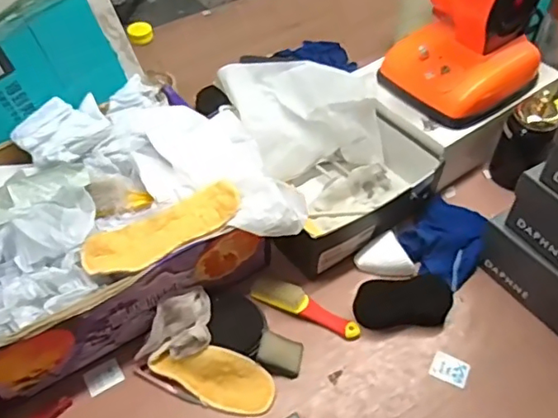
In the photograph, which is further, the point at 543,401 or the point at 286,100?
the point at 286,100

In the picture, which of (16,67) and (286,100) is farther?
(286,100)

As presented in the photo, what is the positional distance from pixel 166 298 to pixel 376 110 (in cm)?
44.8

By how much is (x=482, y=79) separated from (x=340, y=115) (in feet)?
0.74

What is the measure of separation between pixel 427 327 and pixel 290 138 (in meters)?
0.35

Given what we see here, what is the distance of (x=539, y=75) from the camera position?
94.8 centimetres

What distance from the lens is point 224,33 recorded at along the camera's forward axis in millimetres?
1301

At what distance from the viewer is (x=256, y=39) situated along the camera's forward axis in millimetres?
1306

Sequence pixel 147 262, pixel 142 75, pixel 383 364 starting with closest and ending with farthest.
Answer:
pixel 147 262, pixel 383 364, pixel 142 75

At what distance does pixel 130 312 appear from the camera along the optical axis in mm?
703

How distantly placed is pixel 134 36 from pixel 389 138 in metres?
0.45

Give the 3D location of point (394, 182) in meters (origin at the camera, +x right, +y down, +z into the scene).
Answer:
(0.193, -0.044, 0.956)

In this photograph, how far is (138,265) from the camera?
2.182ft

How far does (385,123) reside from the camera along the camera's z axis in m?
0.93

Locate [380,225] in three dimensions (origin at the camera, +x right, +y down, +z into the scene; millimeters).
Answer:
(149, 24, 845)

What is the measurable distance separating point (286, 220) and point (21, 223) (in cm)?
32.1

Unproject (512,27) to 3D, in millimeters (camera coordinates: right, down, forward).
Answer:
(350, -273, 863)

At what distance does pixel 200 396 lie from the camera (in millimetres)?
699

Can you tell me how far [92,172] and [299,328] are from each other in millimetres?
344

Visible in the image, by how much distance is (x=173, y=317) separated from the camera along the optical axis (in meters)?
0.72

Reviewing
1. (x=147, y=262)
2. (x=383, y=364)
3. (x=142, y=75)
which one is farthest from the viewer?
(x=142, y=75)

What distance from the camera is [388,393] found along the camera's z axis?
27.99 inches
